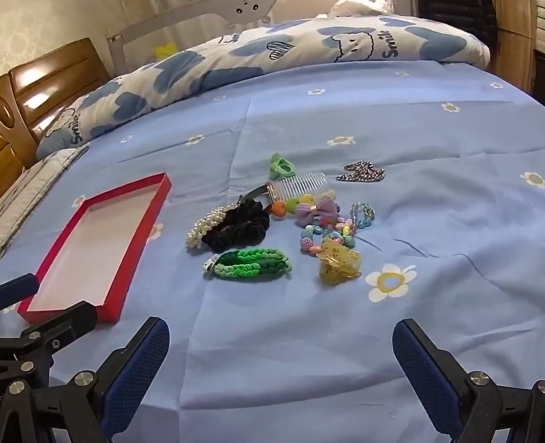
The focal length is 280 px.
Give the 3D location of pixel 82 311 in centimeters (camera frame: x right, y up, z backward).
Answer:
(-11.0, -4.9, -12.7)

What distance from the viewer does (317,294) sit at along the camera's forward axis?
239 millimetres

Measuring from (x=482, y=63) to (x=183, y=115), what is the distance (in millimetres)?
1201

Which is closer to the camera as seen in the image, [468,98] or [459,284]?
[459,284]

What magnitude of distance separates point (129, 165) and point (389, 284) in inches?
24.46

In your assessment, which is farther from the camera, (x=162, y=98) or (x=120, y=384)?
(x=162, y=98)

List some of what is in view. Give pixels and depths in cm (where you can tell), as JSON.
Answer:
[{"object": "clear comb", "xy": [305, 184]}, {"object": "green braided clip", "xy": [251, 265], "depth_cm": 26.7}, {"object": "pearl scrunchie", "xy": [205, 224], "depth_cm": 31.2}, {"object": "shallow red tray", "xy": [93, 247], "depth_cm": 38.9}]

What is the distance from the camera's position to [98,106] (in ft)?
2.97

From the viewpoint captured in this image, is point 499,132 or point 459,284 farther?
point 499,132

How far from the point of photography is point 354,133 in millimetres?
468

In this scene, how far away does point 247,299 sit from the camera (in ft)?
0.82

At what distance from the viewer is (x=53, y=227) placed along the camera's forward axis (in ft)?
1.62

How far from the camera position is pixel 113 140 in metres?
0.82

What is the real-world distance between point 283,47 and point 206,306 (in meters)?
0.92

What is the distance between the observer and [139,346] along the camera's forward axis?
0.09 meters

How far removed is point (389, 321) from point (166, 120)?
83.6cm

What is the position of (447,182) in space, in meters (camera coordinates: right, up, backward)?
(0.227, 0.055, -0.310)

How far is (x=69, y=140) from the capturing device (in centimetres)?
89.2
